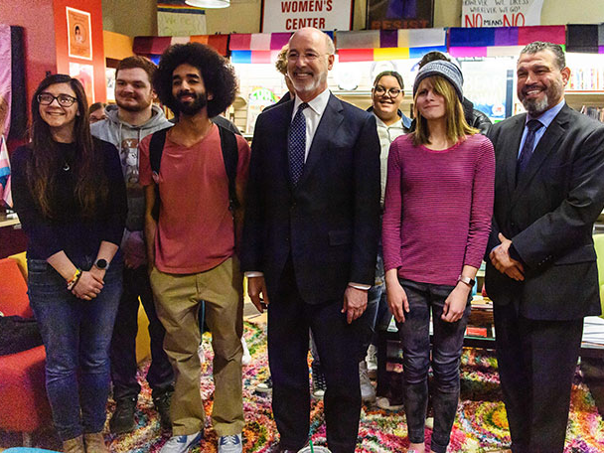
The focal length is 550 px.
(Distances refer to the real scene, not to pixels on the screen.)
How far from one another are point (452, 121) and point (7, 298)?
2307 millimetres

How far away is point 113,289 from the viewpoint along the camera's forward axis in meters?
2.18

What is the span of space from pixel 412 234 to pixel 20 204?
1.43 metres

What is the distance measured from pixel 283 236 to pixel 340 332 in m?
0.41

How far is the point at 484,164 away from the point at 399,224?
1.21ft

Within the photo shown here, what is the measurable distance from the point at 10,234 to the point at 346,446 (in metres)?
2.88

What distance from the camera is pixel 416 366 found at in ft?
6.78

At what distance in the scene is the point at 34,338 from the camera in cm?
250

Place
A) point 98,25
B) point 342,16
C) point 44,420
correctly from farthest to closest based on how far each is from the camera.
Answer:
point 342,16
point 98,25
point 44,420

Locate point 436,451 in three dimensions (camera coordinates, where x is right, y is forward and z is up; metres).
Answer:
(0.52, 2.12, -0.87)

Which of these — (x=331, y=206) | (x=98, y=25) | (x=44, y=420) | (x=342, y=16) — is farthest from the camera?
(x=342, y=16)

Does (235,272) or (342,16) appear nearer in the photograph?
(235,272)

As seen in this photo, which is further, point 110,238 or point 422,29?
point 422,29

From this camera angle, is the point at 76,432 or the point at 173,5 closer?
the point at 76,432

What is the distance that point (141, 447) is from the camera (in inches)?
94.2

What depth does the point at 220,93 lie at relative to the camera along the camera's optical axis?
216cm

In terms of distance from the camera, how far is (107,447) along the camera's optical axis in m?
2.38

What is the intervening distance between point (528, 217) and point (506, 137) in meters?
0.32

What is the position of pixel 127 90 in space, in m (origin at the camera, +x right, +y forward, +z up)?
(-0.75, 2.35, 0.58)

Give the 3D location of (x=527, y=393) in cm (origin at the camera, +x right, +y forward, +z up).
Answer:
(85, 205, -63)

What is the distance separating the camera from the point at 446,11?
19.2ft

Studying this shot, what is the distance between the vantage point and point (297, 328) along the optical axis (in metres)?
2.09

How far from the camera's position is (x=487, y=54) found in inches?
205
